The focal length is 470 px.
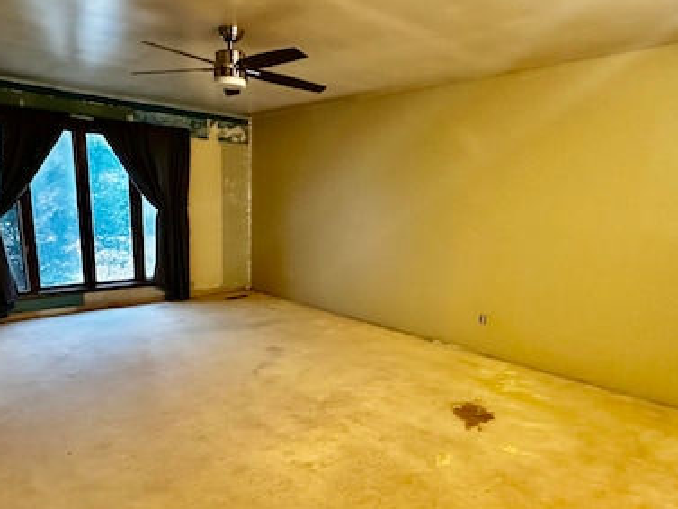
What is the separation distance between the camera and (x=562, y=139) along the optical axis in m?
3.73

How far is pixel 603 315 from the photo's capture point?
3.53 metres

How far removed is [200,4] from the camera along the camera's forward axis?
2.57 meters

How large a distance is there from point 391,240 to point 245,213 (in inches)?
89.6

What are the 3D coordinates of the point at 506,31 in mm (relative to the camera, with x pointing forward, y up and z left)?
(3072, 1281, -960)

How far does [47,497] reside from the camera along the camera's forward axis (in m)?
1.83

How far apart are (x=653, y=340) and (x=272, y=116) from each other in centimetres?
449

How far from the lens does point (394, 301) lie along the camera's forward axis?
4788 millimetres

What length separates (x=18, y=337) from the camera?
383 centimetres

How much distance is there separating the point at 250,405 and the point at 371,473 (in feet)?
3.13

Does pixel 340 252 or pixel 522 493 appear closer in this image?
pixel 522 493

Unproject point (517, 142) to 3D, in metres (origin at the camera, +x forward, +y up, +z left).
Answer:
(3.95, 0.83, -1.36)

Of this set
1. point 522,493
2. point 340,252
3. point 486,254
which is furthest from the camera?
point 340,252

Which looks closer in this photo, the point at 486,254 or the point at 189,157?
the point at 486,254

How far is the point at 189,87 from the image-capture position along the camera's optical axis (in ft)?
14.9

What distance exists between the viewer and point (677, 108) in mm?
3251

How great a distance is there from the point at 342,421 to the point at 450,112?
2869 millimetres

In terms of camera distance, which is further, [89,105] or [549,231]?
[89,105]

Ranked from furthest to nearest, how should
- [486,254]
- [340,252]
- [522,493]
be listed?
[340,252] > [486,254] > [522,493]

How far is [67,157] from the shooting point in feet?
15.5

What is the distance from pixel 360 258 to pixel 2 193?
350 centimetres

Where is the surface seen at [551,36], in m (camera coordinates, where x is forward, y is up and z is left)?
(3.17, 1.28, -1.25)

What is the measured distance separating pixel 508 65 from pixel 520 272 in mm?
1550
